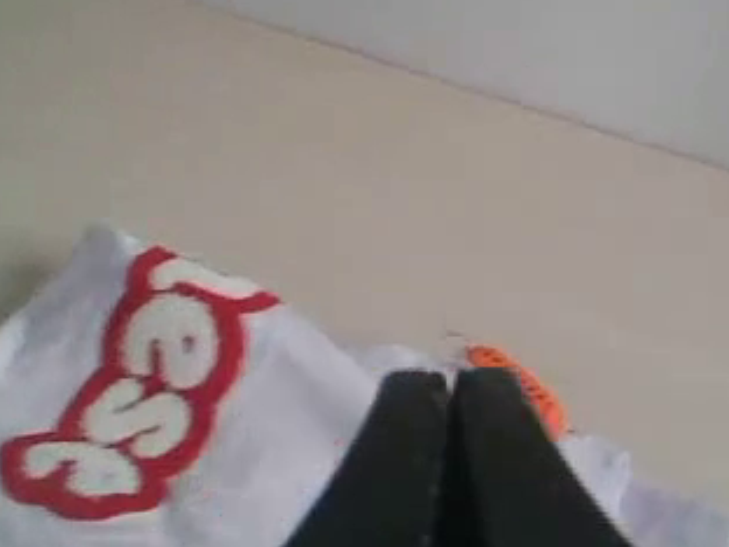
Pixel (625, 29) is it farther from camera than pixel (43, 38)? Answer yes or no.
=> No
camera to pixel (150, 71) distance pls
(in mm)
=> 814 millimeters
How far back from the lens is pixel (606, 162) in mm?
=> 712 millimeters
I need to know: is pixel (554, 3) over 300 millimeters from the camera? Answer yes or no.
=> Yes
